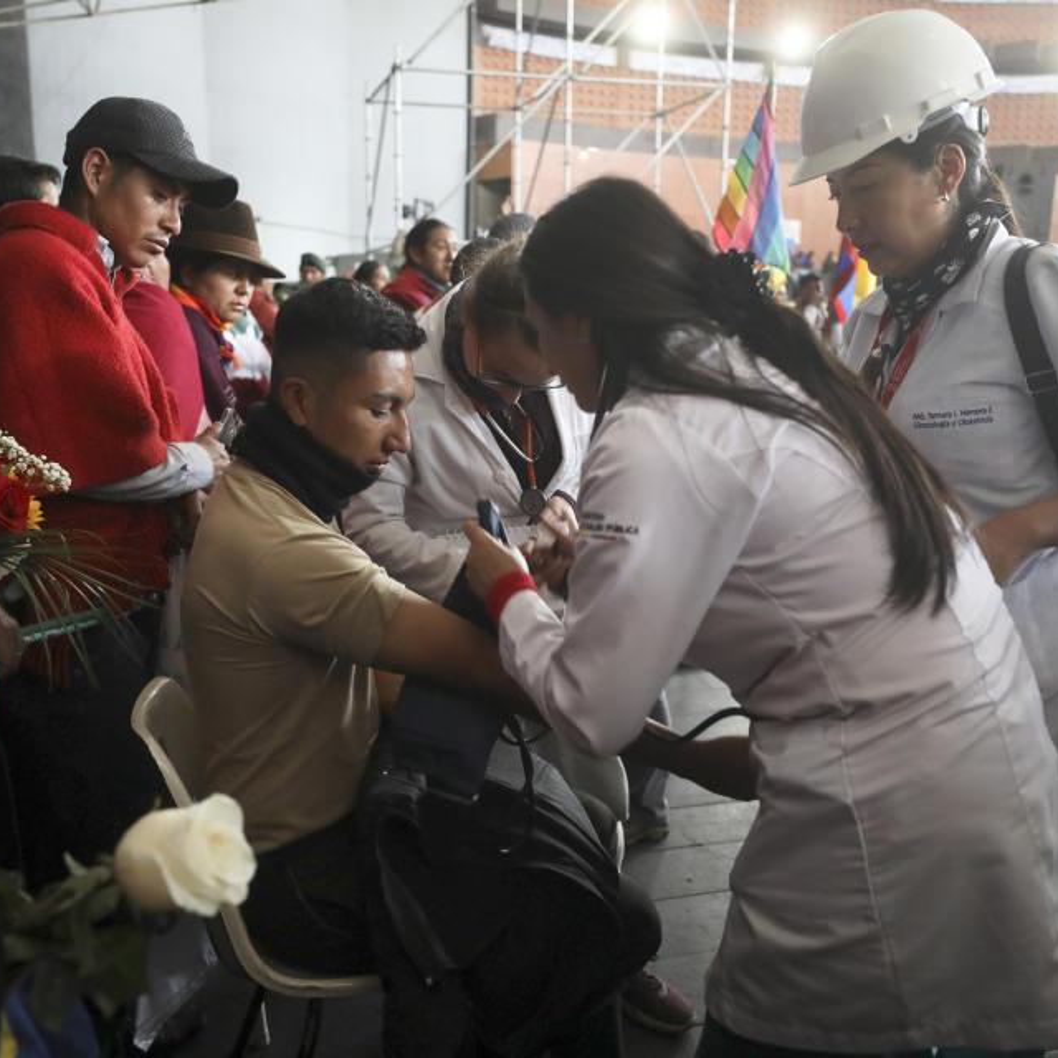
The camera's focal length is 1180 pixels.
depth at the brown fedora hat at <223, 235> (m):
2.66
less depth (the black scarf at <933, 281> vs the flower bouquet at <17, 521>):
flower bouquet
measured depth of the white safety helmet at <886, 86> (m):
1.67
more remote of the spot at <275, 420> and the spot at <751, 460>:
spot at <275, 420>
depth reading for the woman wearing white helmet at <977, 369> (m):
1.63
less depth (the spot at <635, 514> vs the spot at <984, 468>):
spot at <635, 514>
measured distance the black scarf at <933, 281> to the brown fedora hat at <223, 235> (m):
1.58
